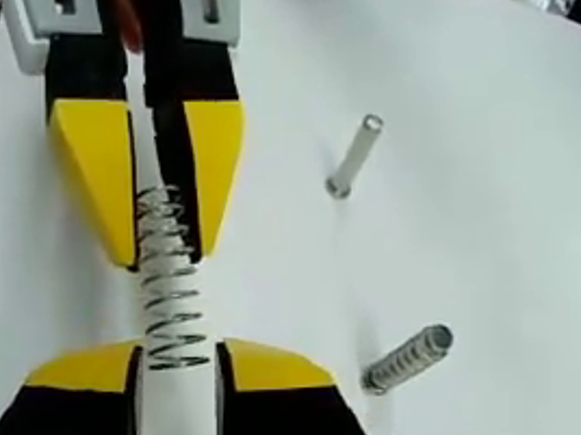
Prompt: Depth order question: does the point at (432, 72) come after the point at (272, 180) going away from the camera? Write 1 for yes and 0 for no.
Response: 1

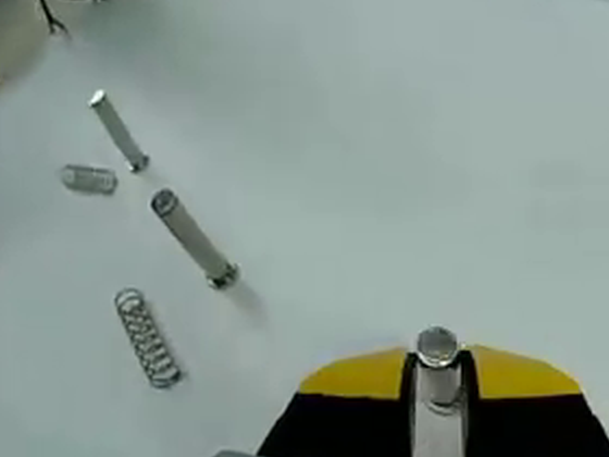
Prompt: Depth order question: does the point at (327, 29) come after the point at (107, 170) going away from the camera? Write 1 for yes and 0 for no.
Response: 1

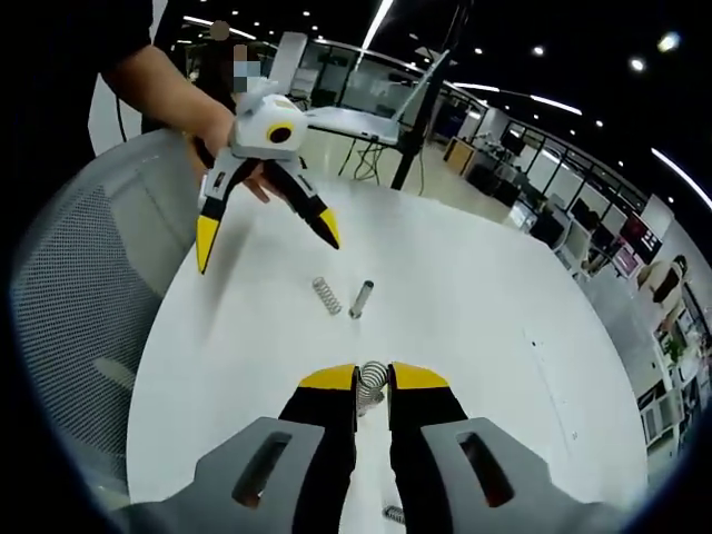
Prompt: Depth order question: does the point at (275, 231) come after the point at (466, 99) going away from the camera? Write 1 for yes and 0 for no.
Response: 0

